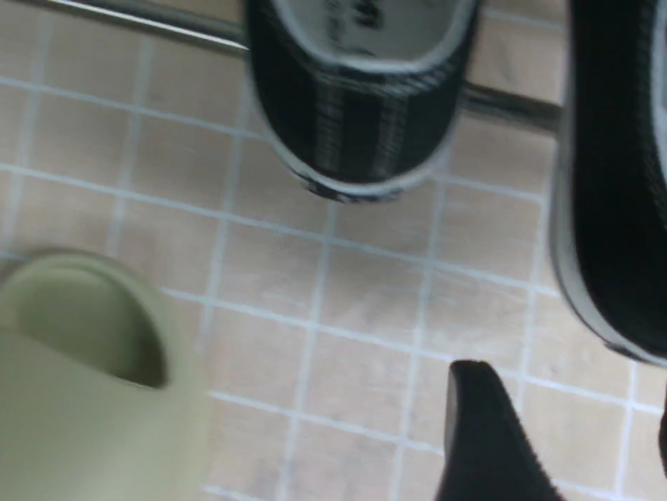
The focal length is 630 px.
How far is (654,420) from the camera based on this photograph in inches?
10.87

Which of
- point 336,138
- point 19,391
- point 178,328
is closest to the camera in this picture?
point 336,138

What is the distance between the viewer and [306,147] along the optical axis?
169 millimetres

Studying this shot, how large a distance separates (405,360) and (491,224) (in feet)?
0.24

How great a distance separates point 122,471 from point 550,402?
180 mm

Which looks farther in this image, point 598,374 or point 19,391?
point 598,374

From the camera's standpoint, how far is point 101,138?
29.2cm

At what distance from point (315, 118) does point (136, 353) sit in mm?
158

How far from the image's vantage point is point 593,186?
0.16 metres

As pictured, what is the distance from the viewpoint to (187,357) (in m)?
0.27

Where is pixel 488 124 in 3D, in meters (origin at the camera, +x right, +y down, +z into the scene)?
(0.071, -0.058, 0.292)

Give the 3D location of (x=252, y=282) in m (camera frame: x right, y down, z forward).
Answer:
(-0.037, 0.014, 0.285)

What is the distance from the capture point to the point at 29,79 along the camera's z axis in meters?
0.29

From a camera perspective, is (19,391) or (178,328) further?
(178,328)

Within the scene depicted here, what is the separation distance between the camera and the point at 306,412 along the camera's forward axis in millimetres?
279

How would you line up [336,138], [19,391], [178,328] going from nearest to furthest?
[336,138] < [19,391] < [178,328]

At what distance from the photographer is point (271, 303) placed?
0.28 meters

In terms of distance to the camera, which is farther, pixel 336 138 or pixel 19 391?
pixel 19 391

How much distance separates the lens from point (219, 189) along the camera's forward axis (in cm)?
28.9

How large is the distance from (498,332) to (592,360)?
4.2cm

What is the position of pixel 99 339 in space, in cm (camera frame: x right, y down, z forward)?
(-10.1, 3.9, 27.1)

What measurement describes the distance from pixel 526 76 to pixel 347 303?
0.13m

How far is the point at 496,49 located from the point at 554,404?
163mm
